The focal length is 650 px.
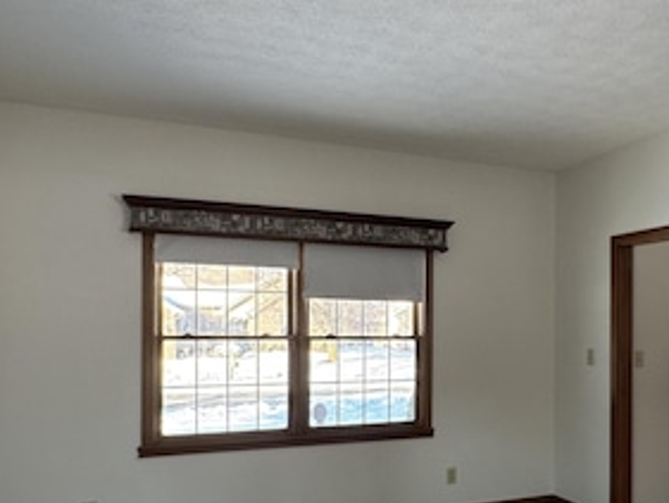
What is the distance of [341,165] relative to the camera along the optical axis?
4604 mm

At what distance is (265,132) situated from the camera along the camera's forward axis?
440 centimetres

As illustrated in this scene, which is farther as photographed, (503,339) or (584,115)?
(503,339)

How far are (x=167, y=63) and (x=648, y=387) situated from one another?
385cm

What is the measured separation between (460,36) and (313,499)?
302cm

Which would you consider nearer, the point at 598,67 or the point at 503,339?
the point at 598,67

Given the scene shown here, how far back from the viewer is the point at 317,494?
431cm

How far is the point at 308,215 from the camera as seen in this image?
4385 mm

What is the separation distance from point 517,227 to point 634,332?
118 cm

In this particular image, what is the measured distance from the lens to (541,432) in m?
4.87

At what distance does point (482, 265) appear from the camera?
486cm

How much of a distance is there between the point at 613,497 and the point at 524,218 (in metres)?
2.17

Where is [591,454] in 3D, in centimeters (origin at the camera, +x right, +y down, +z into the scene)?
(190, 149, 448)

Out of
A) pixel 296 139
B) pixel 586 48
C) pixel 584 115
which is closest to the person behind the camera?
pixel 586 48

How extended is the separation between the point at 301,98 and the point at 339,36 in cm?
81

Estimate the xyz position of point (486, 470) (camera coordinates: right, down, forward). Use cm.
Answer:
(117, 167, 469)

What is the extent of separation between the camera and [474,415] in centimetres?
471

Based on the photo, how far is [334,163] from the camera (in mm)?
4588

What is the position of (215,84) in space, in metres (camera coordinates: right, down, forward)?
(-0.58, -0.84, 3.61)

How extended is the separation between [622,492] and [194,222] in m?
3.38

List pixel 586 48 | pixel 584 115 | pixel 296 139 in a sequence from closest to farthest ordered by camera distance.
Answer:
1. pixel 586 48
2. pixel 584 115
3. pixel 296 139

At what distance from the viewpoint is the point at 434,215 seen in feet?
15.7
